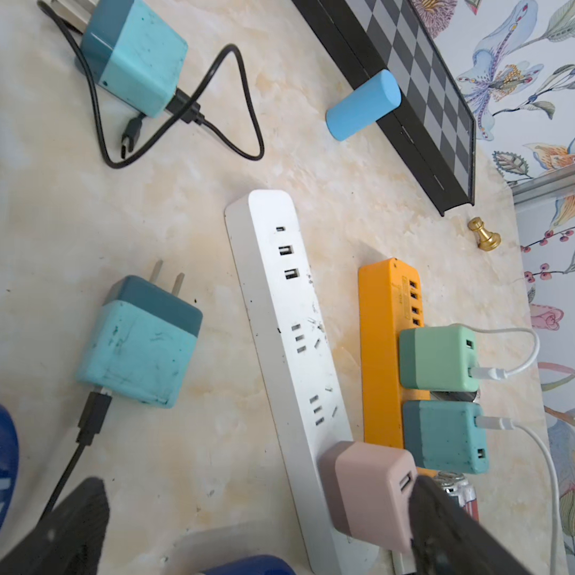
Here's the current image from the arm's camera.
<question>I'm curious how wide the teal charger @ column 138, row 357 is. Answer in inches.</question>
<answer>1.7</answer>
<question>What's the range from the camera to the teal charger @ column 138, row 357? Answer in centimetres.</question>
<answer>14.9</answer>
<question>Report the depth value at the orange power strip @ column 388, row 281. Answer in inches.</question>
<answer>11.4</answer>
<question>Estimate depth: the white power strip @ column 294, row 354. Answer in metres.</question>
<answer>0.210</answer>
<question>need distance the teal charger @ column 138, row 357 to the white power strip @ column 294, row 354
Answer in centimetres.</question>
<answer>9.4</answer>
